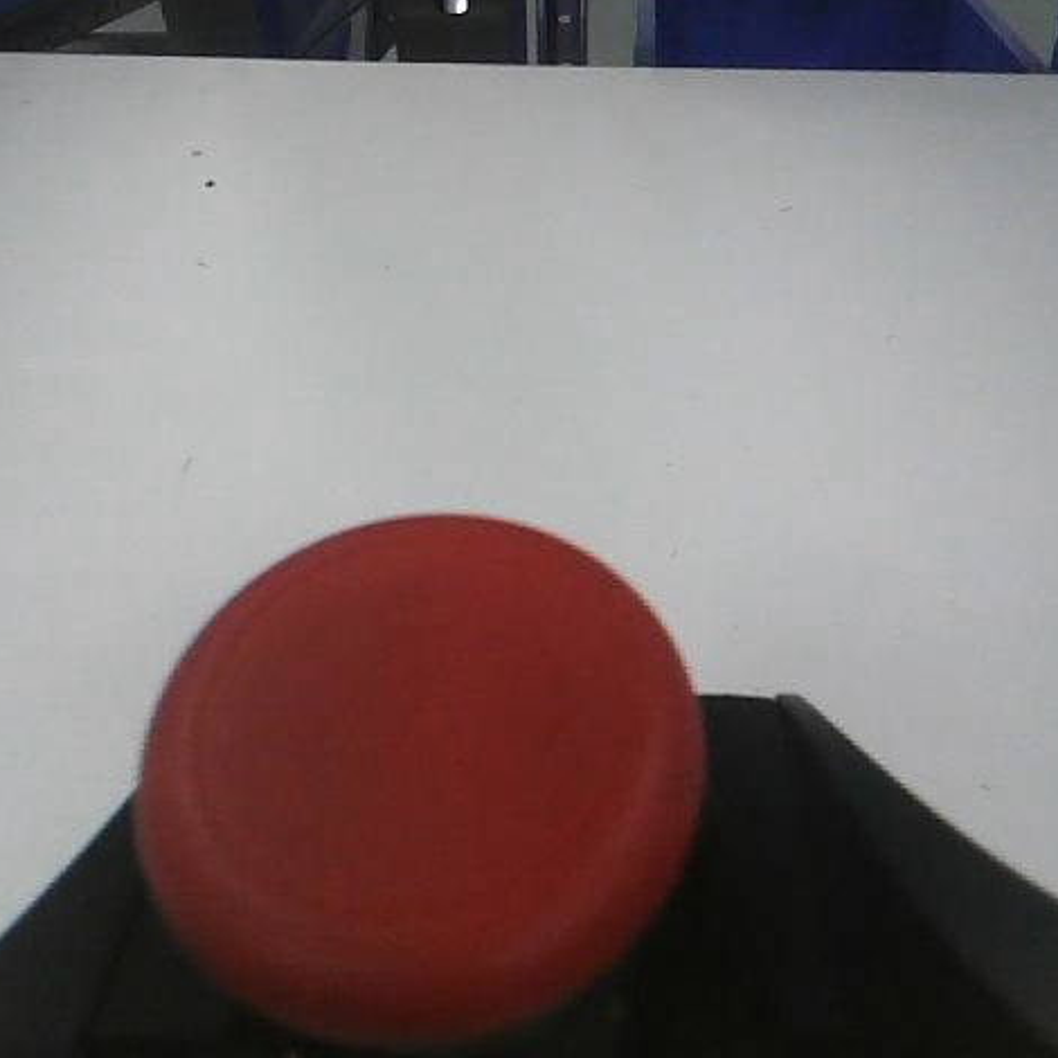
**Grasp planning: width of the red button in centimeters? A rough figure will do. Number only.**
4

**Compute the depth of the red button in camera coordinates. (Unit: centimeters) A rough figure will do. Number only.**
8

